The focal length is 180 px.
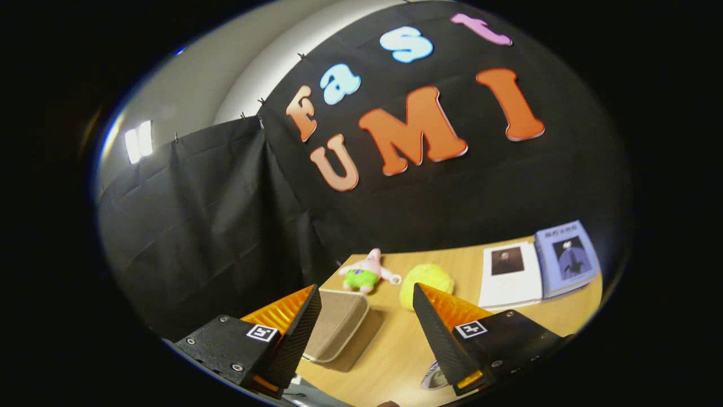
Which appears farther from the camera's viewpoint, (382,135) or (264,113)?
(264,113)

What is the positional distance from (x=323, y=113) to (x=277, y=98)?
50.5 centimetres

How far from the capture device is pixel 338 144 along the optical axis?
83.8cm

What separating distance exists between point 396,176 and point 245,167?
1.002m

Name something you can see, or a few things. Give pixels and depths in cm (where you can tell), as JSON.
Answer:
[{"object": "blue book", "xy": [566, 257]}, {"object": "wooden table", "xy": [395, 350]}, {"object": "tan storage box", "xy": [336, 330], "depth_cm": 33.3}, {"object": "yellow fuzzy ball", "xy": [428, 280], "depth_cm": 46.4}, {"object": "white book", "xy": [510, 274], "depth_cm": 36.9}]

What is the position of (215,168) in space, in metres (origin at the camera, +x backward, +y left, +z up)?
(-0.865, 0.967, 0.310)

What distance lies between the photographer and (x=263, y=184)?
1109 mm

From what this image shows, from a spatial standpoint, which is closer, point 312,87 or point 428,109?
point 428,109

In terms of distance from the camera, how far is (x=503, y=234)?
58.5cm

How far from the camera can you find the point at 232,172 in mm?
960

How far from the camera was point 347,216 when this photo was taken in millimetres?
1063

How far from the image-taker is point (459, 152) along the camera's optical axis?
55.2 centimetres

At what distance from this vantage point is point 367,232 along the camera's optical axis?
1.031 metres

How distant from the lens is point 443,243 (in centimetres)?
77.7

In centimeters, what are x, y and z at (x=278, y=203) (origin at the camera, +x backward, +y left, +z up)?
(-116.8, 59.9, 5.6)

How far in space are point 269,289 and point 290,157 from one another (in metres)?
0.976

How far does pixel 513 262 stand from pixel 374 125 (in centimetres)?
75.1

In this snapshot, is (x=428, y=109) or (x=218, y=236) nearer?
(x=428, y=109)
